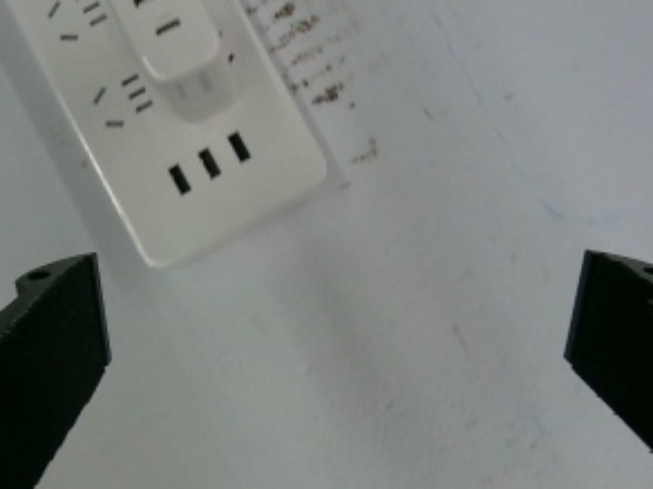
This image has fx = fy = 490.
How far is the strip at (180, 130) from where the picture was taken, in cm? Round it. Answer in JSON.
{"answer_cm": 20}
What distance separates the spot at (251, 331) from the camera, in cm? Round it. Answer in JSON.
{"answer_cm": 22}
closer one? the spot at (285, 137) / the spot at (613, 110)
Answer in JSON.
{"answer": "spot at (285, 137)"}
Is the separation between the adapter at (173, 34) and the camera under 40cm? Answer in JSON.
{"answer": true}
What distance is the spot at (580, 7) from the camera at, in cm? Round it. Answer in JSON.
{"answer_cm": 24}
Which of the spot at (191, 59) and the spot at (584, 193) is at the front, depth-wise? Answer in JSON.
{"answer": "spot at (191, 59)"}
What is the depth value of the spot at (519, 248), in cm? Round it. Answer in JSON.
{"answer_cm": 23}
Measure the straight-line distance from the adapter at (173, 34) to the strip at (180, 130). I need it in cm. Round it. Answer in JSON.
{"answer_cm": 4}
